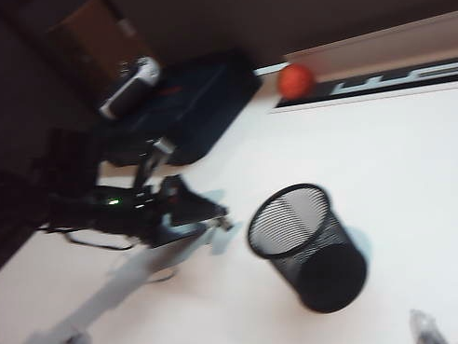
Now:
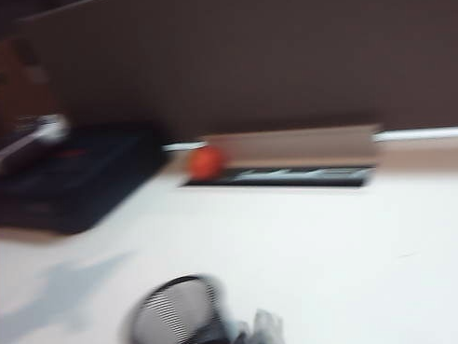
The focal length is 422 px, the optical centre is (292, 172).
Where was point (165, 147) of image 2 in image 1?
[252, 72]
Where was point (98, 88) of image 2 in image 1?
[181, 22]
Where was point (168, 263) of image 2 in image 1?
[273, 181]
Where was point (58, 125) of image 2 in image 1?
[151, 65]
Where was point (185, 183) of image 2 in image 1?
[278, 105]
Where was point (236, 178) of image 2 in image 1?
[331, 93]
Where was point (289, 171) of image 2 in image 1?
[386, 75]
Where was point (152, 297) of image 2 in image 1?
[266, 207]
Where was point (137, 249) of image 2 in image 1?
[243, 171]
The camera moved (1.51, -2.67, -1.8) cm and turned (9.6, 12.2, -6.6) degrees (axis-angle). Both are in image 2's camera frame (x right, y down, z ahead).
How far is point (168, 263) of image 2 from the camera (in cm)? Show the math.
In image 1: (273, 181)
Lens distortion: small
Corrected for the turn = (273, 181) rotated by (-9.6, -12.2, 6.6) degrees = (174, 247)
Shift in y = 247 − 263 = -16 px
Pixels from centre = 247 − 172 = 75 px
Depth = (focal length × move down − pixels from centre × move ahead) / shift = (422 × (-2.67) − 75 × (-1.8)) / (-16) = (-1126.74 − (-135)) / (-16) = -991.74 / (-16) = 62.0 cm
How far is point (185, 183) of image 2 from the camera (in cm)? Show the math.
In image 1: (278, 105)
Lens distortion: small
Corrected for the turn = (278, 105) rotated by (-9.6, -12.2, 6.6) degrees = (191, 169)
Shift in y = 169 − 183 = -14 px
Pixels from centre = 169 − 172 = -3 px
Depth = (focal length × move down − pixels from centre × move ahead) / shift = (422 × (-2.67) − (-3) × (-1.8)) / (-14) = (-1126.74 − 5.4) / (-14) = -1132.14 / (-14) = 80.9 cm
